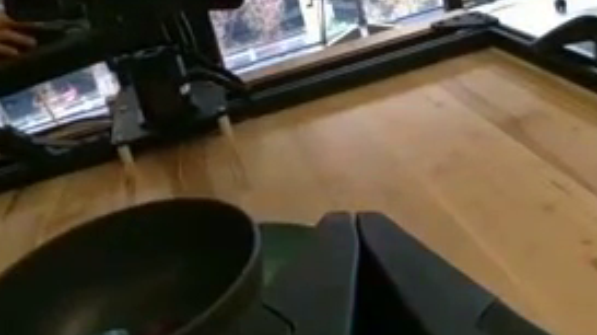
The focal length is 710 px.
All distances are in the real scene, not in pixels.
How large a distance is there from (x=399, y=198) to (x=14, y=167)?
0.43 metres

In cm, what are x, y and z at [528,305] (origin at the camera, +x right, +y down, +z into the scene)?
(12.5, 7.4, 39.5)

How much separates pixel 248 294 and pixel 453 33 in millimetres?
578

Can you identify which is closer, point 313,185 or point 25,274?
point 25,274

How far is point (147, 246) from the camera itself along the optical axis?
0.42 metres

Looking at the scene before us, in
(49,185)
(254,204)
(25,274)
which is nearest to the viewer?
(25,274)

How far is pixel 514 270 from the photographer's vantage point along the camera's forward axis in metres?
0.43

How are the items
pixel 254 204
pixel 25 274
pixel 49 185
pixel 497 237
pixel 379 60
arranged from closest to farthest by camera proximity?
pixel 25 274, pixel 497 237, pixel 254 204, pixel 49 185, pixel 379 60

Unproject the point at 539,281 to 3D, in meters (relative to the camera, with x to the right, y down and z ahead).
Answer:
(0.136, 0.064, 0.410)

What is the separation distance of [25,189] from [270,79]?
291 millimetres

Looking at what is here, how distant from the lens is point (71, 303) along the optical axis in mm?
405

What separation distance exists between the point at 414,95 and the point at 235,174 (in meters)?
0.20

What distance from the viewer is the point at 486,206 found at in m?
0.50

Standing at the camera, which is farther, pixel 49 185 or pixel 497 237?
pixel 49 185

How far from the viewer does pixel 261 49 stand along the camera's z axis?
11.840ft

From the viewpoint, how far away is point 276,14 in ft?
11.63

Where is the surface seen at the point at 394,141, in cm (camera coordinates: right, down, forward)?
(8.5, -2.4, 63.1)

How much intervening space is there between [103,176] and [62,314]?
1.100 ft

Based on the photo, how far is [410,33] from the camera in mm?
859

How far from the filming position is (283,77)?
2.699 feet

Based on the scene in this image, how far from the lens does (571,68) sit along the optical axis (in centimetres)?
65.7

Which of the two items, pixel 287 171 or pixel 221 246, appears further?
pixel 287 171
